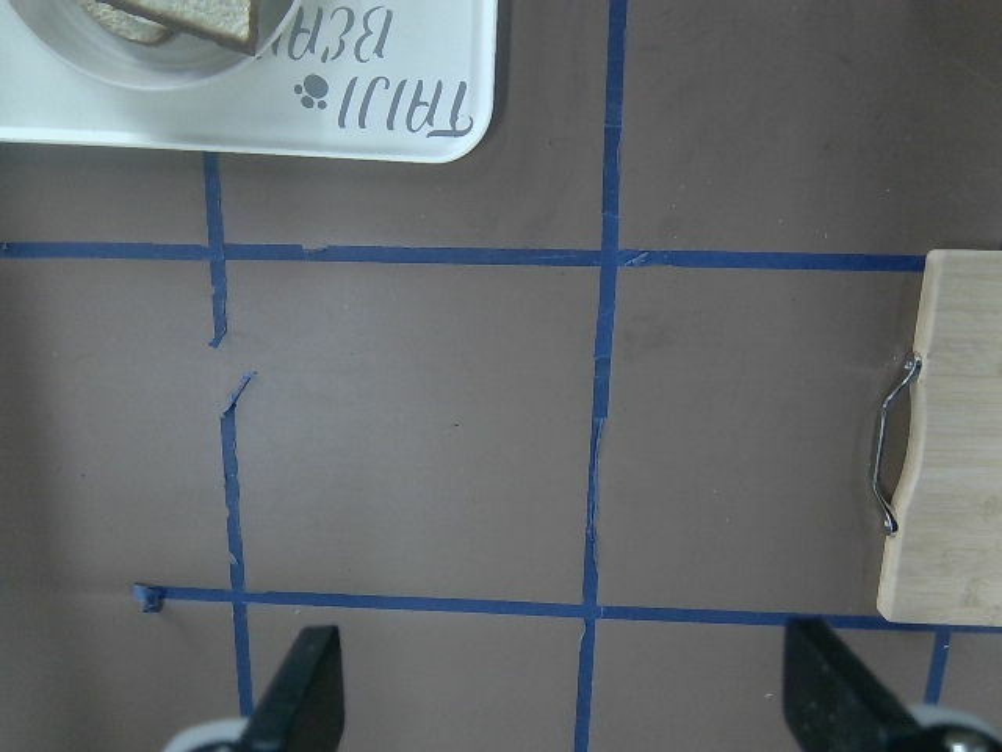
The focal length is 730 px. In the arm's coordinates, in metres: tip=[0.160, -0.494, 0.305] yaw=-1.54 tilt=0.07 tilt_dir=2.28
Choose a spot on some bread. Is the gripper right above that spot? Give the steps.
Bread: pixel (238, 32)
Where the gripper would land: (550, 391)
Error right in the picture ≈ -0.159 m
Error up in the picture ≈ 0.204 m
Picture right, in the arm's axes = (cos(yaw), sin(yaw)) = (cos(-1.54), sin(-1.54)) = (0.031, -1.000)
Picture up, in the arm's axes = (-sin(yaw), cos(yaw)) = (1.000, 0.031)
Move = error right × picture right + error up × picture up = -0.159 × (0.031, -1.000) + 0.204 × (1.000, 0.031) = (0.199, 0.165) m
New position = tip + move = (0.160, -0.494) + (0.199, 0.165) = (0.359, -0.329) m
Length of the move = √(0.199² + 0.165²) = 0.259 m
Lined up (within 0.02 m)? 0.259 ≥ 0.02, so no
